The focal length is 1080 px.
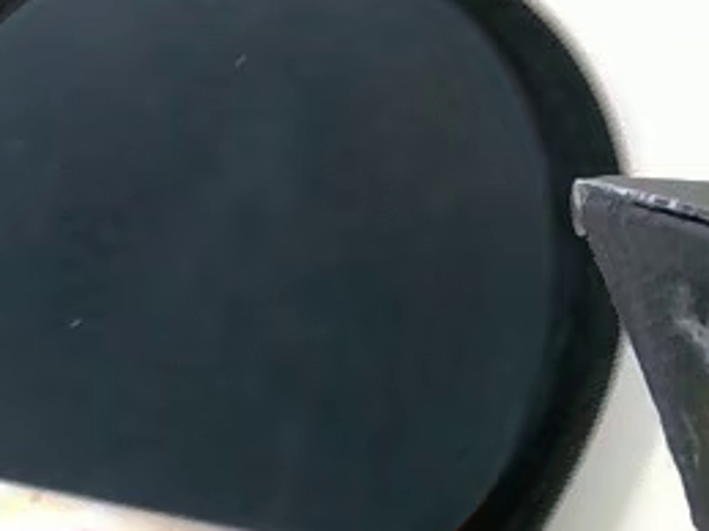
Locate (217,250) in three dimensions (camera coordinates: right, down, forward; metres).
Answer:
(-0.030, -0.003, 0.235)

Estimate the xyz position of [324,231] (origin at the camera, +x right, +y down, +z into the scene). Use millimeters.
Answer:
(-7, -7, 238)

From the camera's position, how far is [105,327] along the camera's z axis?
0.741 ft

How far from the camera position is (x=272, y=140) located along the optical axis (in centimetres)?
24.6

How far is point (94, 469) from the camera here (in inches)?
8.39

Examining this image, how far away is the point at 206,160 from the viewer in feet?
0.796

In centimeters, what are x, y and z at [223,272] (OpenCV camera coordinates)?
(-2.8, 0.1, 23.3)

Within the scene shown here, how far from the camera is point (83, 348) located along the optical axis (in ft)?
0.734

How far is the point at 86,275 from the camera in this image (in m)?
0.230

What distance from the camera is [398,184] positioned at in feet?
0.797

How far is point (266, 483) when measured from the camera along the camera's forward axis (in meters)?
0.216

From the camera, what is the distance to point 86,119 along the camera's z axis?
24.5 cm
